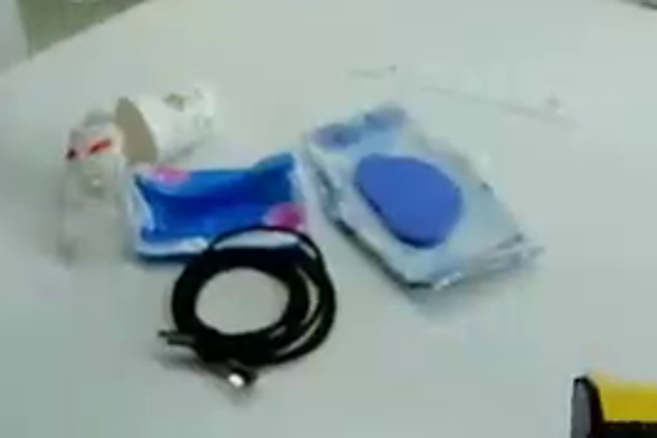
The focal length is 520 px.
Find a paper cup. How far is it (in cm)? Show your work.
Location: (163, 124)
Opposite edges: (163, 93), (173, 159)
Apparent span = sqrt((173 - 163)**2 + (159 - 93)**2) = 67 px
Real span ~ 5.9 cm
Distance from the camera = focal length * real span / apparent span = 520 * 5.9 / 67 = 45.8 cm
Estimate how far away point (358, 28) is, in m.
0.739
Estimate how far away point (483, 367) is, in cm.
27.6
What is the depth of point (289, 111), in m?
0.545
